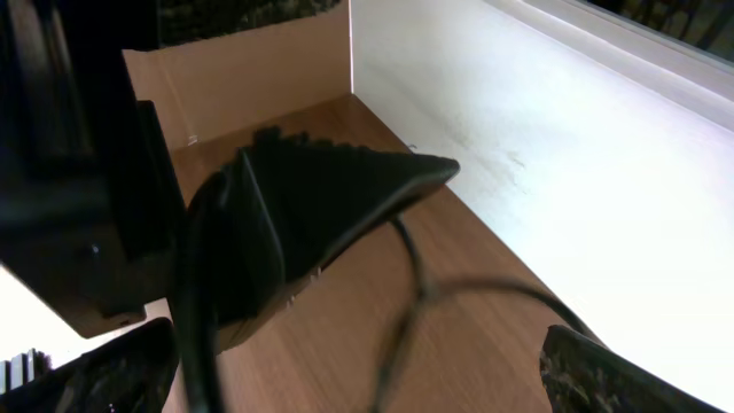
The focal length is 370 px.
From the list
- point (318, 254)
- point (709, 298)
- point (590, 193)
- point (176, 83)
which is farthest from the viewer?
point (176, 83)

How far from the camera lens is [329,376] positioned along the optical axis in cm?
53.9

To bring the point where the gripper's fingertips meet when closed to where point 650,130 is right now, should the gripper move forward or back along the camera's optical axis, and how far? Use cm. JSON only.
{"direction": "forward", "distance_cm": 31.2}

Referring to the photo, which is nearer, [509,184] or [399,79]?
[509,184]

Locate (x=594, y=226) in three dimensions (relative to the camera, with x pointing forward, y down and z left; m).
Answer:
(0.515, 0.029, -0.322)

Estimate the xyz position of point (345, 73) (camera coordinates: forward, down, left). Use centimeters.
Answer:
(96.1, -34.0, 4.6)

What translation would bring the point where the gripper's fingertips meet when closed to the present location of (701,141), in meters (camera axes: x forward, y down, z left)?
(0.276, -0.099, -0.340)

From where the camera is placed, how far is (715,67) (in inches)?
14.66

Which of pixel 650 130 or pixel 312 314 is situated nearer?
pixel 650 130

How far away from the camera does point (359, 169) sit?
0.257ft

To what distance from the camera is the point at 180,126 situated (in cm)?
80.7

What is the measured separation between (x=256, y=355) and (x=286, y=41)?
63.6cm

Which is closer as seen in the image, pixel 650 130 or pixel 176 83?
pixel 650 130

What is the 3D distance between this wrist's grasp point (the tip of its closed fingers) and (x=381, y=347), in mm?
507

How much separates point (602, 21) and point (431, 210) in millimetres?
410

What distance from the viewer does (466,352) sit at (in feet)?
1.855

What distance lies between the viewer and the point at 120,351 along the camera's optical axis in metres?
0.074

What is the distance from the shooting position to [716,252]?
397 millimetres

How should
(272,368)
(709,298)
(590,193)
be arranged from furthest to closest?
1. (272,368)
2. (590,193)
3. (709,298)

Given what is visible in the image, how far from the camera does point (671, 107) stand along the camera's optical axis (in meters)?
0.382

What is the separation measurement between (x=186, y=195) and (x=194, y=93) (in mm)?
216

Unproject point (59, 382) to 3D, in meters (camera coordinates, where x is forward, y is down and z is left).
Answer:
(0.061, 0.029, 0.051)

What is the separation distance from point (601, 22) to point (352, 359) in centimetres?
55.2

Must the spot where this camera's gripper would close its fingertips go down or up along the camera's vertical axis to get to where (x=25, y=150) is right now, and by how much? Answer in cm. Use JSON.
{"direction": "up", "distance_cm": 4.2}

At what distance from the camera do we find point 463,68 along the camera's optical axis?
2.021ft

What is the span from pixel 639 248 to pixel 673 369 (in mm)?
180

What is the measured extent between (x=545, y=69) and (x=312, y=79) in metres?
0.576
